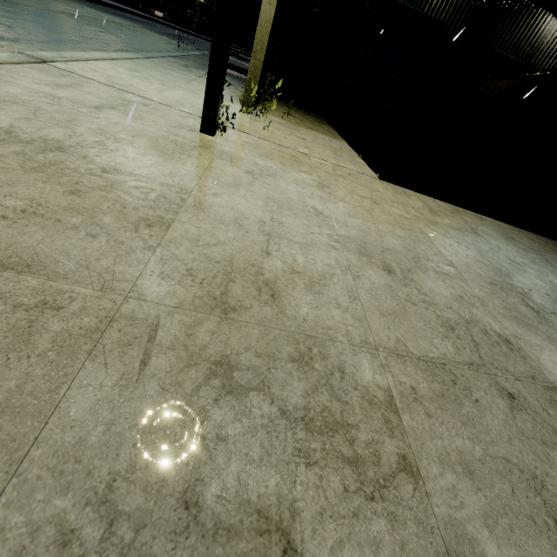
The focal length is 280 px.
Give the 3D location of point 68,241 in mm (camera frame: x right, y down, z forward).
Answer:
(-1033, -182, 1368)

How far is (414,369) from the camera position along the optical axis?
145cm

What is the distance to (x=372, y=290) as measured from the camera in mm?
1912

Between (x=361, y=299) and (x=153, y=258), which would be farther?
(x=361, y=299)

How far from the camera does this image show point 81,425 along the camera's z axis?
0.82m

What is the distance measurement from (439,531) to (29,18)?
12.5 metres

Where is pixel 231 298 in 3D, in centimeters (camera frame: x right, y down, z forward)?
(-24, 10, 142)

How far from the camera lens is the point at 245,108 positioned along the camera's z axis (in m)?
5.40

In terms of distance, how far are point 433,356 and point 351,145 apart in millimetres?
14734

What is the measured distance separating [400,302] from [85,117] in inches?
129

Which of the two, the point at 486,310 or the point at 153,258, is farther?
the point at 486,310

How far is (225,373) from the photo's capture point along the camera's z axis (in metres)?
1.09

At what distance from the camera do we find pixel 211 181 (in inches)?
96.7

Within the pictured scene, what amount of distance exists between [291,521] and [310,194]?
2744 mm

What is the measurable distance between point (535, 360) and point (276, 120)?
19.1ft

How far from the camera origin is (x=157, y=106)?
379cm

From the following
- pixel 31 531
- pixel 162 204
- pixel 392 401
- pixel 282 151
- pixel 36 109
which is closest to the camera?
pixel 31 531

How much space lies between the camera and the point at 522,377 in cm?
169

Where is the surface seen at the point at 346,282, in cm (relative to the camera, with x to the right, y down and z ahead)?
(46, 3, 188)

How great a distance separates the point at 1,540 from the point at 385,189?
185 inches

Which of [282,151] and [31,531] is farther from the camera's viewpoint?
[282,151]

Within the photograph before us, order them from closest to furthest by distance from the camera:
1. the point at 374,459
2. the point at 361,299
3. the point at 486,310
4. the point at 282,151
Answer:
the point at 374,459 < the point at 361,299 < the point at 486,310 < the point at 282,151

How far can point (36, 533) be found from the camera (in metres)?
0.64
